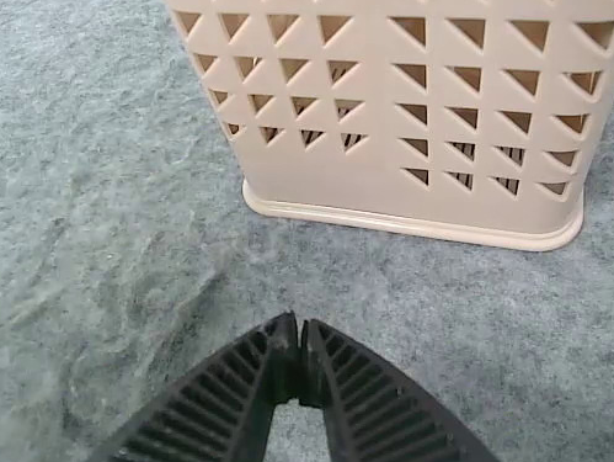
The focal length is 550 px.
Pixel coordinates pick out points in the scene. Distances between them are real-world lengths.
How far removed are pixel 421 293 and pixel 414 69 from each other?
8.4 cm

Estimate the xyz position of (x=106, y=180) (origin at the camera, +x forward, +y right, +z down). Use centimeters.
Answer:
(26.4, -9.3, -2.3)

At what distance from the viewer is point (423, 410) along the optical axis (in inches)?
3.66

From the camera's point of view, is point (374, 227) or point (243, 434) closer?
point (243, 434)

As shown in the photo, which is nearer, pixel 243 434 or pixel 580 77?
pixel 243 434

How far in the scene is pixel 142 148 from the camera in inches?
10.73

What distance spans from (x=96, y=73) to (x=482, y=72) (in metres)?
0.233

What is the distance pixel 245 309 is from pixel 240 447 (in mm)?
125

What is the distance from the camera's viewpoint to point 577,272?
0.197 m

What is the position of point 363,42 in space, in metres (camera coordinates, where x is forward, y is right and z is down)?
(0.156, 0.016, -0.053)

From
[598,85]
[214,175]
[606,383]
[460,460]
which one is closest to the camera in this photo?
[460,460]

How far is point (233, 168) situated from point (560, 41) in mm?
155

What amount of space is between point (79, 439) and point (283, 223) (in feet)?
0.351

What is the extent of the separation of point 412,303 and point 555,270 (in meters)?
0.054

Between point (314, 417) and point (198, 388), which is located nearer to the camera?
point (198, 388)

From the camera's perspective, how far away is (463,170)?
18.6 cm

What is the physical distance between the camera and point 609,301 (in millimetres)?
189

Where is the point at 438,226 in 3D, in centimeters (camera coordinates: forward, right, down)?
(21.4, 5.1, -0.2)

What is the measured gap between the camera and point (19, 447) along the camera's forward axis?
0.197 m

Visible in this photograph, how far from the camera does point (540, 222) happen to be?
0.647ft

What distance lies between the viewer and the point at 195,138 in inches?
10.67

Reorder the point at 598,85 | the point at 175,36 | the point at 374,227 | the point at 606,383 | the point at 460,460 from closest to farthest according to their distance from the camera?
the point at 460,460 < the point at 598,85 < the point at 606,383 < the point at 374,227 < the point at 175,36

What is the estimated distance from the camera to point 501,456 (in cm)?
16.8
